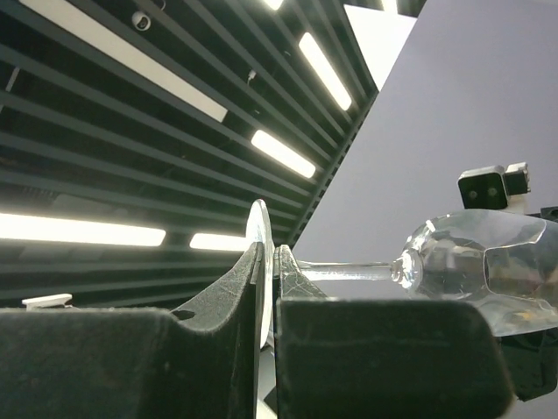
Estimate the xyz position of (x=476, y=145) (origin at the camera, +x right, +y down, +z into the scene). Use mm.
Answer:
(450, -145, 772)

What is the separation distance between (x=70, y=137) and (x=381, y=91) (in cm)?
132.1

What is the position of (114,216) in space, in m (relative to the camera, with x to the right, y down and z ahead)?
(-0.886, 0.040, 1.862)

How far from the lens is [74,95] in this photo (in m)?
1.420

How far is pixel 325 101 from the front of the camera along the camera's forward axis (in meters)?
2.782

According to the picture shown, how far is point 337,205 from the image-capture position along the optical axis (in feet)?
3.023

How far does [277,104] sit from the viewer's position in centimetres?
237.3

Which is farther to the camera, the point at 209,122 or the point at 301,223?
the point at 301,223

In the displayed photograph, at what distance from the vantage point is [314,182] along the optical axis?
342.1 centimetres

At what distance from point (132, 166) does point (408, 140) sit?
1439 mm

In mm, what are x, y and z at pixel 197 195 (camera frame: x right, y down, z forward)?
(-523, -93, 2226)

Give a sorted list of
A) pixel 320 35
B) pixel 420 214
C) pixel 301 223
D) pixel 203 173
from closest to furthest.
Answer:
1. pixel 420 214
2. pixel 203 173
3. pixel 320 35
4. pixel 301 223

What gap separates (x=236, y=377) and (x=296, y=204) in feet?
10.810

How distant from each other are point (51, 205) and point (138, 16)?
0.921 metres

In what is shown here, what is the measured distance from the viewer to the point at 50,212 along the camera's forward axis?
5.197ft

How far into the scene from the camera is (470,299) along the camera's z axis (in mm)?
167

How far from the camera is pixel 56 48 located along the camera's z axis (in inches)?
50.80

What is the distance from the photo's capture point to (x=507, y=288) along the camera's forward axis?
16.4 cm

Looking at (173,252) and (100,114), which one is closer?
(100,114)

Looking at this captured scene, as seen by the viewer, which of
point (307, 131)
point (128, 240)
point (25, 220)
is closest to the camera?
point (25, 220)

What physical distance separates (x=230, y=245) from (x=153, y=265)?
2.358 ft

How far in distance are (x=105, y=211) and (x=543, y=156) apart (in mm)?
1832

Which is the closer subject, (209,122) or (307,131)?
(209,122)
